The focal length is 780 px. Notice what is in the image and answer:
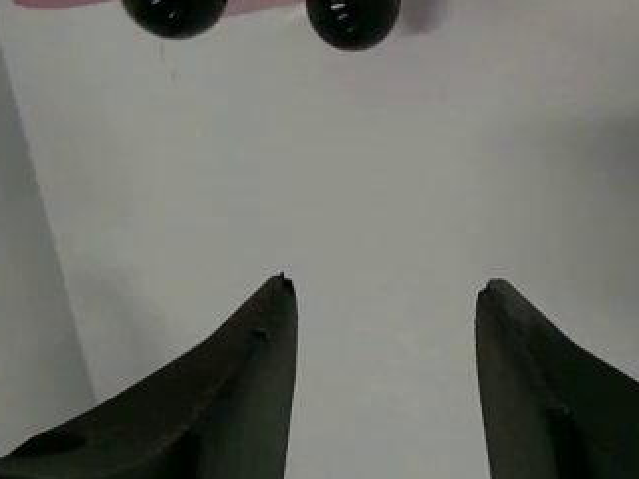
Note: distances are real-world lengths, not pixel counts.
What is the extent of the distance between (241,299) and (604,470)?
40.6 centimetres

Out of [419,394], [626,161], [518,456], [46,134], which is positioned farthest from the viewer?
[46,134]

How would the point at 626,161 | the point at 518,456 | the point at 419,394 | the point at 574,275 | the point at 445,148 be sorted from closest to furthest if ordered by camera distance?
the point at 518,456
the point at 626,161
the point at 574,275
the point at 445,148
the point at 419,394

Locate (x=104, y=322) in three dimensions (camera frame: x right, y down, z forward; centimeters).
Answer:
(-18.5, 7.1, 70.9)

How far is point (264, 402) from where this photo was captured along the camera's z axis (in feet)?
0.360

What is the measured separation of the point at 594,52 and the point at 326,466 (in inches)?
11.38

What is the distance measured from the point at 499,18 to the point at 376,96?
0.073 metres

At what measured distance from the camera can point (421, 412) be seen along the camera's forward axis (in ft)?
1.120

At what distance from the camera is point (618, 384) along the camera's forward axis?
9.1 centimetres

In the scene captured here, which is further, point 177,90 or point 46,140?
point 46,140

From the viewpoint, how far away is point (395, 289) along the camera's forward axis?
1.083 ft

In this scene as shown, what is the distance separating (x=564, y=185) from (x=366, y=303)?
135 mm

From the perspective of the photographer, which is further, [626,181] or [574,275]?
[574,275]

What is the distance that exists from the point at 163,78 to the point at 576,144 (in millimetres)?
295

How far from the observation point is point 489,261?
0.277 m

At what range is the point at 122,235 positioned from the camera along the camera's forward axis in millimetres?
603

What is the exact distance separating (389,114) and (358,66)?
2.5 cm

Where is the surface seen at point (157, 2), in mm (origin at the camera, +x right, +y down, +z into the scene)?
(-42, -62, 206)

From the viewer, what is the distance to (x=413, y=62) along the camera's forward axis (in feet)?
0.916

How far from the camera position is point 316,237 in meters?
0.372

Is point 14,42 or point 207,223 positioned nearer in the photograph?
point 207,223

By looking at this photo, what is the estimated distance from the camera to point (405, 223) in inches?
12.28

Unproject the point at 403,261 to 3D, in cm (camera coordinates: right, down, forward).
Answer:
(3.5, 0.9, 32.1)
